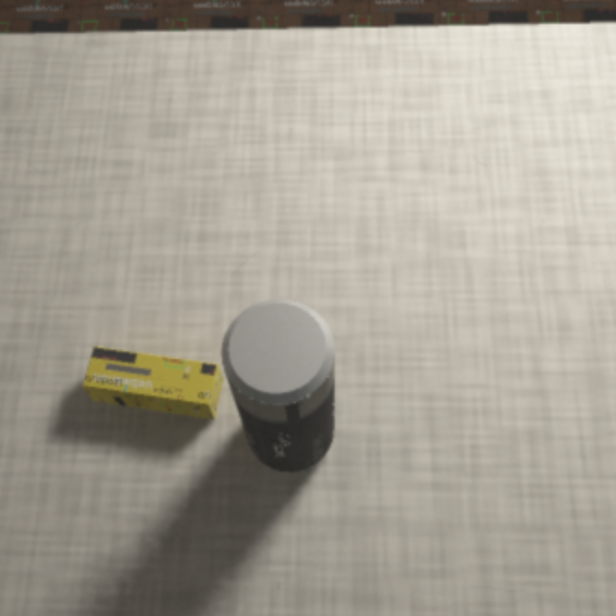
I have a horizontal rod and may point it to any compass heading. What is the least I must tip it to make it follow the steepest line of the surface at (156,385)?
Around 1 deg
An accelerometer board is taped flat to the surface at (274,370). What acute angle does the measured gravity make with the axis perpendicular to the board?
Around 0 deg
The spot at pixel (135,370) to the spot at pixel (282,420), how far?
Around 0.133 metres
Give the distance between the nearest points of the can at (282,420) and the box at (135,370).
Around 0.020 metres
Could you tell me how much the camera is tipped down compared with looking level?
Around 65 deg
